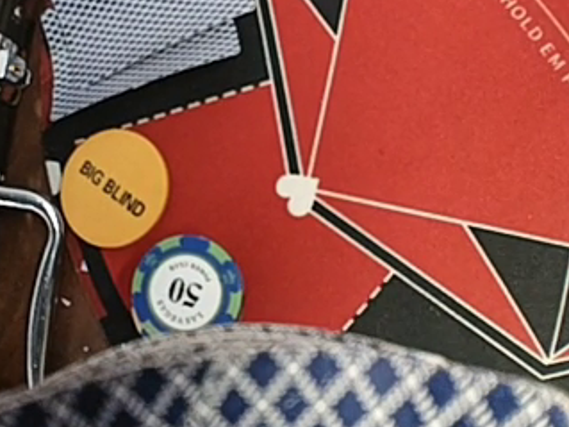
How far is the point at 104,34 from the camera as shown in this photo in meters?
0.244

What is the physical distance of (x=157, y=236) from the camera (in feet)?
0.757

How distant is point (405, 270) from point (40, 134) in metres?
0.166

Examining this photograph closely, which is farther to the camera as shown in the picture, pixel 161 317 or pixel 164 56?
pixel 164 56

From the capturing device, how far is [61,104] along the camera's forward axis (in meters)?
0.236

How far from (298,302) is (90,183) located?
0.097 meters

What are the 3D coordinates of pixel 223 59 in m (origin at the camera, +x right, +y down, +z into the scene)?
(-0.024, -0.062, 0.235)

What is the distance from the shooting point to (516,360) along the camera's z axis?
7.96 inches

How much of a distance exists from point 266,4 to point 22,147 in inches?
4.96

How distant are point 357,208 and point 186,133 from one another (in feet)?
0.243

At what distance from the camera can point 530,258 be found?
0.673 feet

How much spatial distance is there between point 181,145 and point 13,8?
10.2 cm

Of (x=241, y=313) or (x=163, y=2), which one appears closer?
(x=241, y=313)

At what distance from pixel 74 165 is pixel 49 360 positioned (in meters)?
0.084

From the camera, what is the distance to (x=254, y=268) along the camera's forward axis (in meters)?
0.223

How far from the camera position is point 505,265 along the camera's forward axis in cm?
20.7

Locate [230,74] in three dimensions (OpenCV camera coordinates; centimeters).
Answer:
(-2.1, -5.5, 23.4)

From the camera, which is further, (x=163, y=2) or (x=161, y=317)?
(x=163, y=2)

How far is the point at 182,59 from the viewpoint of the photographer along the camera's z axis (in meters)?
0.229

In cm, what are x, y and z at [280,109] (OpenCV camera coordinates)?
(-0.1, -4.0, 22.9)

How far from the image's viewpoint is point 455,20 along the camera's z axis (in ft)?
0.720
